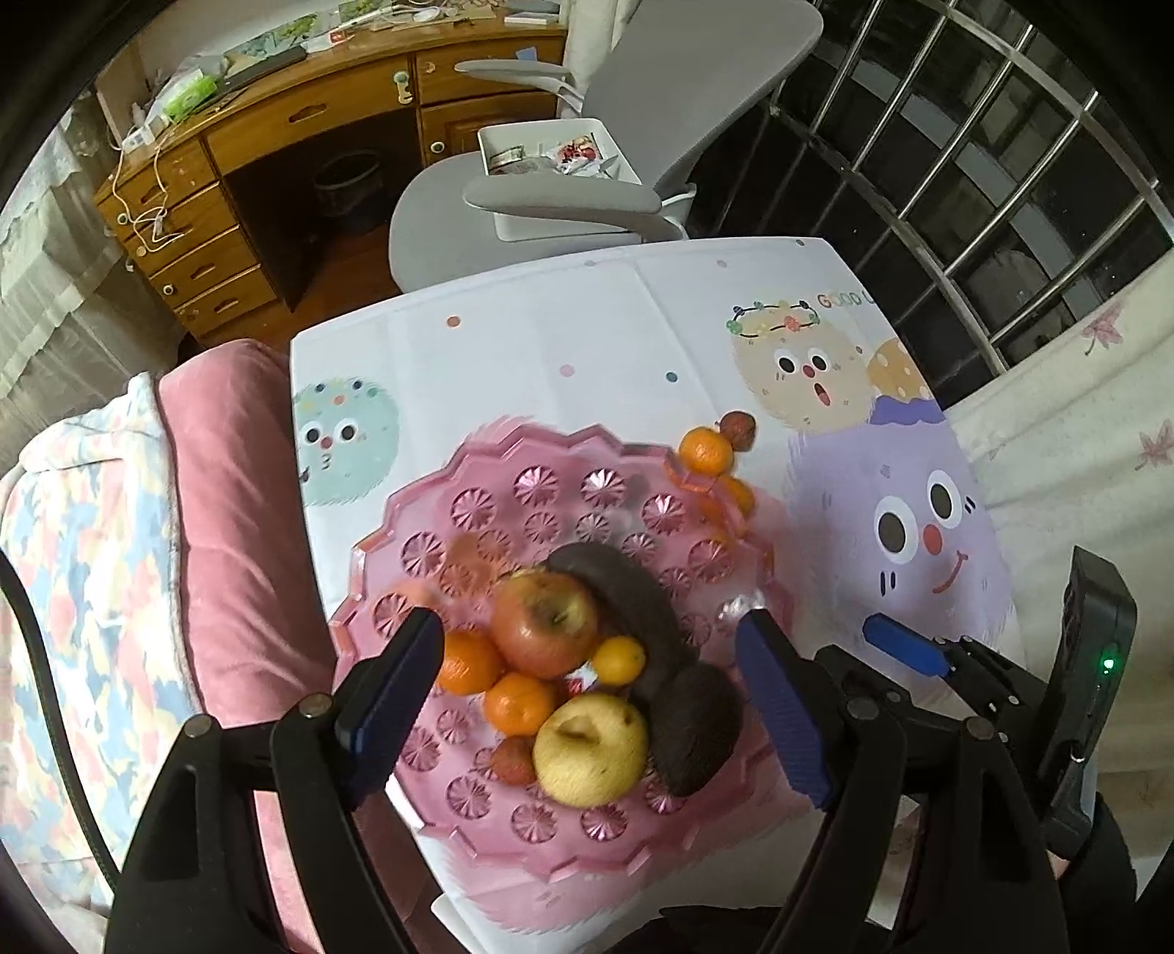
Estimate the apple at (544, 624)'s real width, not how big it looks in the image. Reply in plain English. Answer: It measures about 6.4 centimetres.
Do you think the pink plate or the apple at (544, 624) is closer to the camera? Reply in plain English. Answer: The apple is the nearer one.
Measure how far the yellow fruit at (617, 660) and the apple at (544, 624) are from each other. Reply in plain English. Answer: approx 5.2 centimetres
